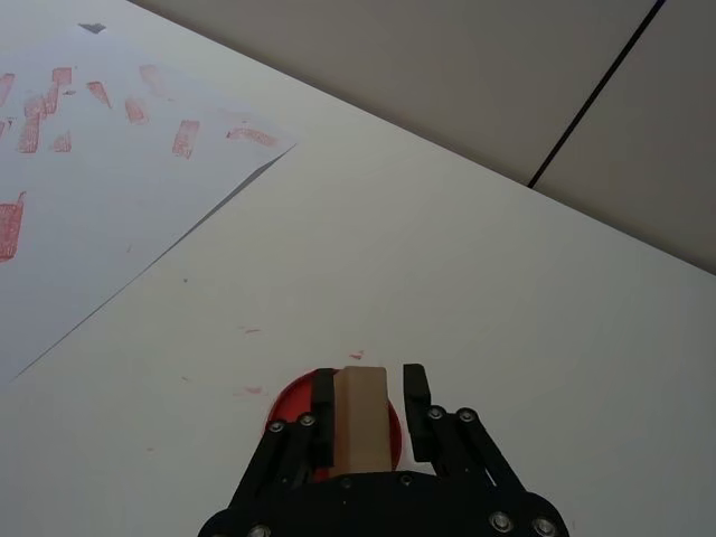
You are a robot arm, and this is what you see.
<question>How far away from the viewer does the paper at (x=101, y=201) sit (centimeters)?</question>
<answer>26.1</answer>
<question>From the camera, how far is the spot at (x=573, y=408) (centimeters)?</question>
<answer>26.7</answer>
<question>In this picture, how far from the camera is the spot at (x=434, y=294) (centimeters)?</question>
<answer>29.0</answer>
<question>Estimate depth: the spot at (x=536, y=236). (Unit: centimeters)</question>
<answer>34.2</answer>
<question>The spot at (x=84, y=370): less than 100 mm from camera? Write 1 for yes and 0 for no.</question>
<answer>0</answer>
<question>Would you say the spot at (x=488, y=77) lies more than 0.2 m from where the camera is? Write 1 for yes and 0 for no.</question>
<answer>1</answer>
